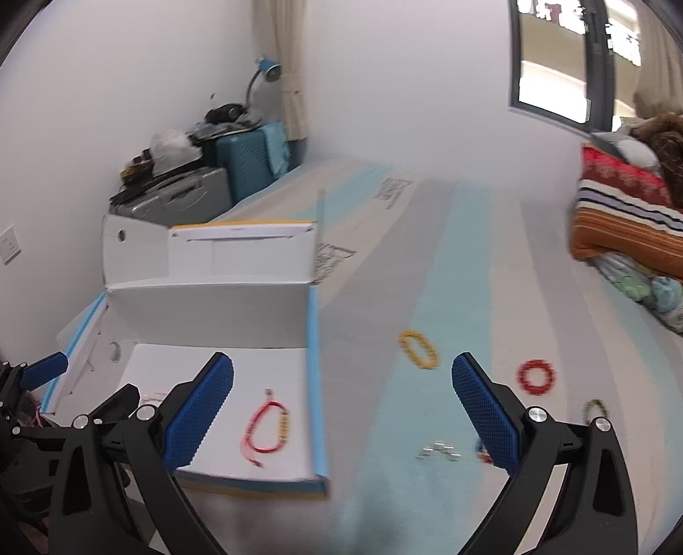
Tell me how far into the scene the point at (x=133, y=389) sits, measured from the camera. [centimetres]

12.6cm or so.

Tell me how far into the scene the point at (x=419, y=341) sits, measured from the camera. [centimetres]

41.0cm or so.

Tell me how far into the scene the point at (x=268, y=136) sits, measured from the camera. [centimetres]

105.3cm or so.

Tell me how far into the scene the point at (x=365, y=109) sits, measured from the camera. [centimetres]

108.7cm or so.

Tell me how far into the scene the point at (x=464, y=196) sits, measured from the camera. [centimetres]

97.5cm or so.

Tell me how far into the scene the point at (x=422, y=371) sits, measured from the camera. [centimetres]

36.1cm or so.

